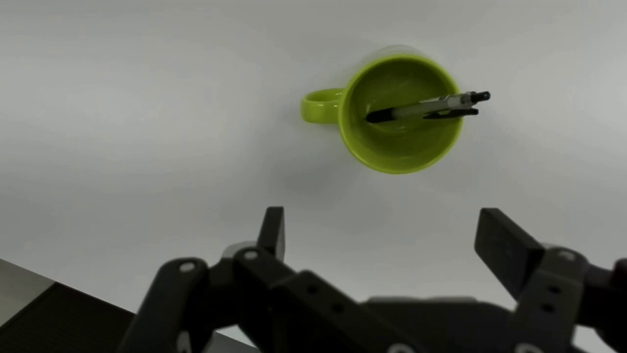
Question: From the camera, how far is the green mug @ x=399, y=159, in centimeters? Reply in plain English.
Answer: It's roughly 27.6 centimetres from the lens.

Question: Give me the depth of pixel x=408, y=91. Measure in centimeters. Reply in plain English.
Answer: Pixel x=408, y=91 sits about 31.6 centimetres away.

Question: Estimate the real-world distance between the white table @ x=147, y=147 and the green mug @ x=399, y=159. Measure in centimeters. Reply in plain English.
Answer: About 29.3 centimetres, straight-line.

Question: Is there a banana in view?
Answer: No, there isn't one.

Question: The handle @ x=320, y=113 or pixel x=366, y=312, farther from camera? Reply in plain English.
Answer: The handle @ x=320, y=113 lies farther out.

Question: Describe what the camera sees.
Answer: A yellow-green mug sits on a smooth white surface, with a pen resting inside it and sticking out over the rim. The black fingers of a gripper reach in from the bottom of the view. A dark area shows past the edge of the surface at the lower left.

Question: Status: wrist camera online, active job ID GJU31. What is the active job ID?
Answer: GJU31

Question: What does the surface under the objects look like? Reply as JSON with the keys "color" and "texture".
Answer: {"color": "white", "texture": "smooth"}

